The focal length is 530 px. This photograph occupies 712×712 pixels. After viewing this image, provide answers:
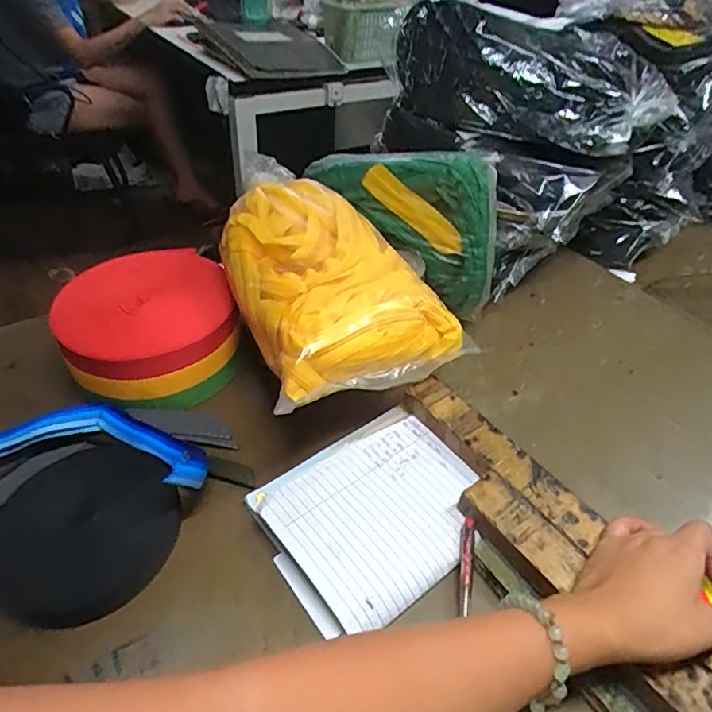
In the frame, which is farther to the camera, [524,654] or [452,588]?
[452,588]

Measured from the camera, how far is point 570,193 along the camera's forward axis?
1.860 ft

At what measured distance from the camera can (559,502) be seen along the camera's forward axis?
42.3 centimetres

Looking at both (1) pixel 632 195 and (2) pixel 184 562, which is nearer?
(2) pixel 184 562

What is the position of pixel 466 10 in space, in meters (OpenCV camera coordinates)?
(0.118, -0.367, 0.563)

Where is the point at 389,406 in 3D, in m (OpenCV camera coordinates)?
(0.034, 0.051, 0.533)

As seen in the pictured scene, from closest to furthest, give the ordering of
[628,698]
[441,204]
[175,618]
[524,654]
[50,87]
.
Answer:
[524,654] < [628,698] < [175,618] < [441,204] < [50,87]

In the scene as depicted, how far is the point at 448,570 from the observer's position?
412mm

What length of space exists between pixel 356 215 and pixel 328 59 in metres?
1.172

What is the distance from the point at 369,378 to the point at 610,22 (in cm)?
60.3

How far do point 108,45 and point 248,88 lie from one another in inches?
38.93

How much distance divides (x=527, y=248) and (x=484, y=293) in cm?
7.8

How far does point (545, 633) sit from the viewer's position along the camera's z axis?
0.966 feet

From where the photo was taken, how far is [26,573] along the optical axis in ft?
1.322

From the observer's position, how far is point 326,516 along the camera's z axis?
0.422m

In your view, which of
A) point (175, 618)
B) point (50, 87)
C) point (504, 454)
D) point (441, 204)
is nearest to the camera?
point (175, 618)

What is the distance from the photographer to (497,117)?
593mm

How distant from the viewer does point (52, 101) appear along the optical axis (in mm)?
2078

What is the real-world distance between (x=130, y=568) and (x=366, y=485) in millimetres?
193

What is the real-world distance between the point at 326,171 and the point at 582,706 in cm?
56.1

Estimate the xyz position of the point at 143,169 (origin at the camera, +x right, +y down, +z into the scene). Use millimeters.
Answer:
(-1025, -898, 2556)

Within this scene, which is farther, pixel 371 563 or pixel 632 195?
pixel 632 195

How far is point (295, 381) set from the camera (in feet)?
1.351
